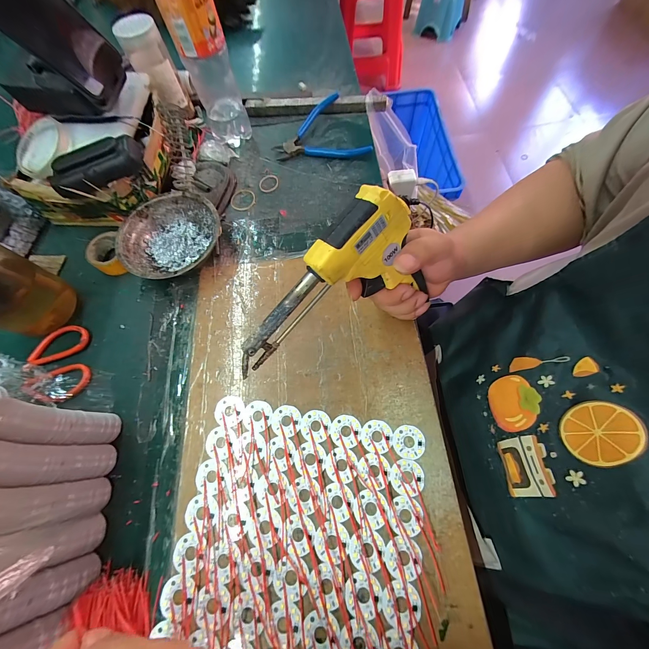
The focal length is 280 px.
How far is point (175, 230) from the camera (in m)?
0.336
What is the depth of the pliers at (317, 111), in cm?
43.7
